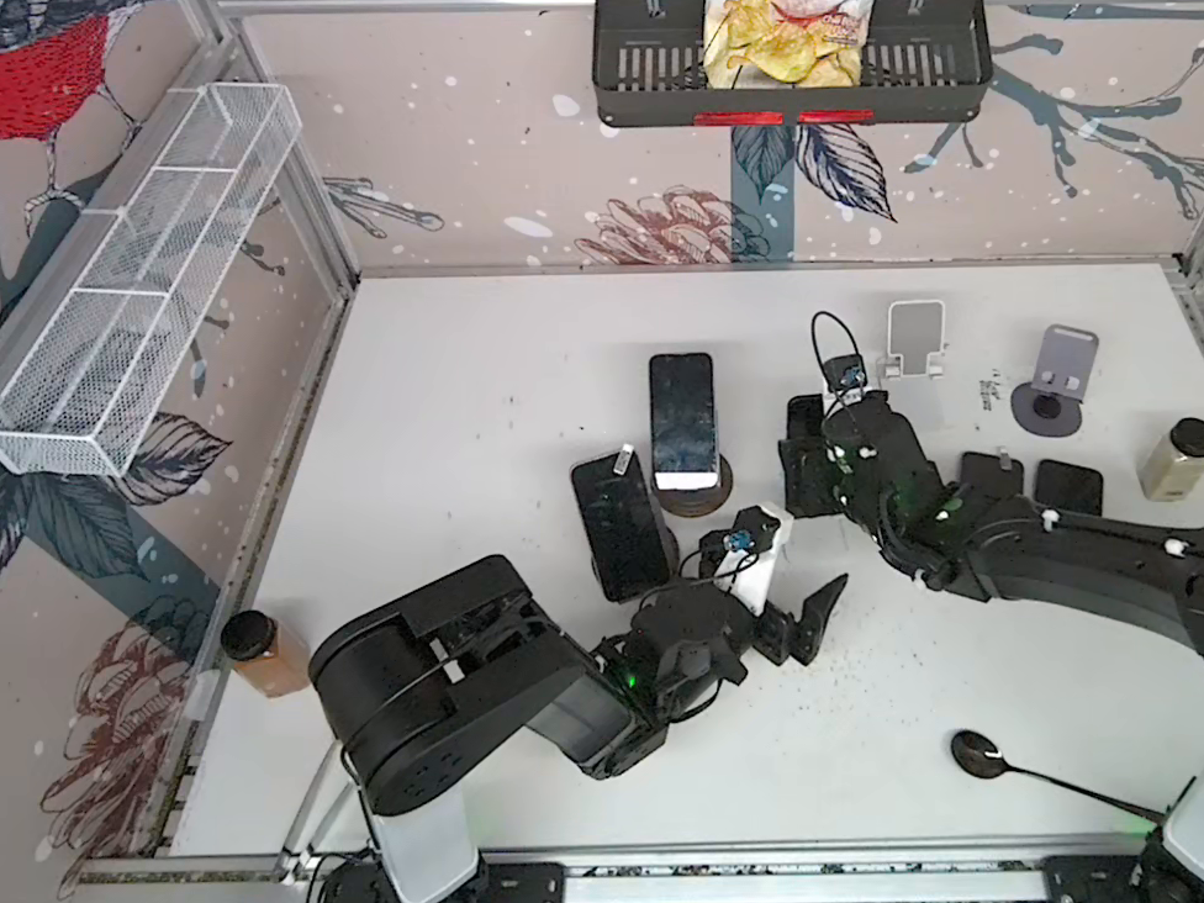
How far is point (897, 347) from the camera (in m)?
1.043
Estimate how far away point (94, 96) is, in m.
0.819
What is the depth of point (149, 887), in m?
0.777
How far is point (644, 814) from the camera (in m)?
0.808
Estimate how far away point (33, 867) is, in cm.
73.5
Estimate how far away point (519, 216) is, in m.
1.218
